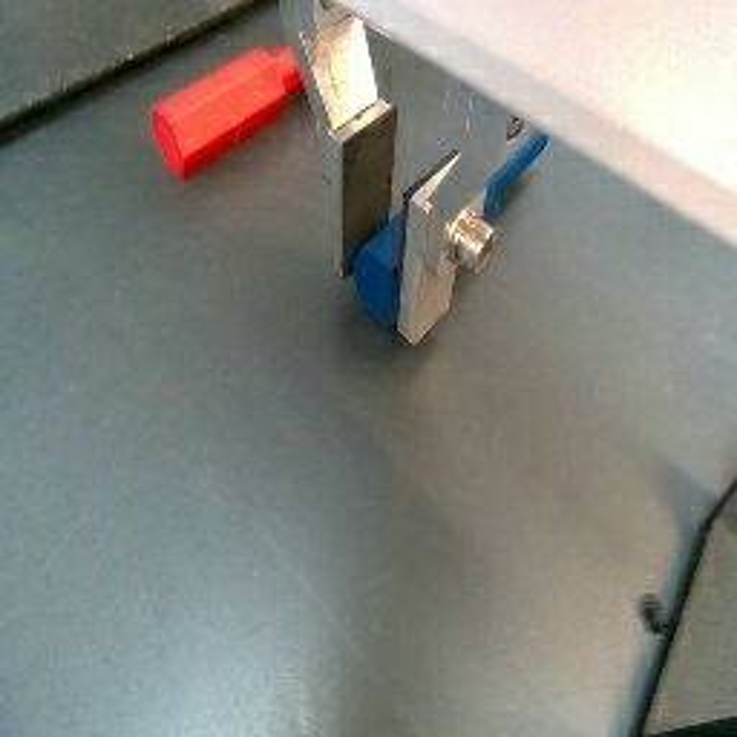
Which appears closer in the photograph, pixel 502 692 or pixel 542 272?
pixel 502 692

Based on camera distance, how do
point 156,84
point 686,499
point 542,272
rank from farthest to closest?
point 156,84 > point 542,272 > point 686,499

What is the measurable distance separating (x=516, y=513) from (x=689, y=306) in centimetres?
9.9

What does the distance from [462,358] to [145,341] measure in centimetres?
10.5

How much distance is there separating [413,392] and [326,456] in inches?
1.25

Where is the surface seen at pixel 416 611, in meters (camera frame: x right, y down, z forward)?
(0.014, 0.045, 0.113)

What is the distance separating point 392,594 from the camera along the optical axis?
0.12 meters

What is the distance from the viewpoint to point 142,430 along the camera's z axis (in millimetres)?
134

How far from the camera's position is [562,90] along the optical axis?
62 mm

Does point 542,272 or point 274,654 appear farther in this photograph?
point 542,272

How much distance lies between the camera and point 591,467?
133mm

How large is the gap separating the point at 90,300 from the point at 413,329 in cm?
11.2

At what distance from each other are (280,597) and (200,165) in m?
0.14

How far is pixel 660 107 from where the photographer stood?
0.06 metres

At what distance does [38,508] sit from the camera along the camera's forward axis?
122 mm

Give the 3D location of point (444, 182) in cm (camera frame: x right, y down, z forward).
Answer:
(2.2, -3.7, 11.7)

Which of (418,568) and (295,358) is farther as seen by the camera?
(295,358)

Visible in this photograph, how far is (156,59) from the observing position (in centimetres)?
23.2

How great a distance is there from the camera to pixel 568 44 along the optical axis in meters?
0.06

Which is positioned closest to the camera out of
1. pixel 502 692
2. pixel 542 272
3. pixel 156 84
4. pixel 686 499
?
pixel 502 692

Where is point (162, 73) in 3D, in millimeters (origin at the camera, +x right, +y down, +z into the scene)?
(-99, -113, 226)

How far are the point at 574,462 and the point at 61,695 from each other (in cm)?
14.0

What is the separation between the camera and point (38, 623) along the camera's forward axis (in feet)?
0.36
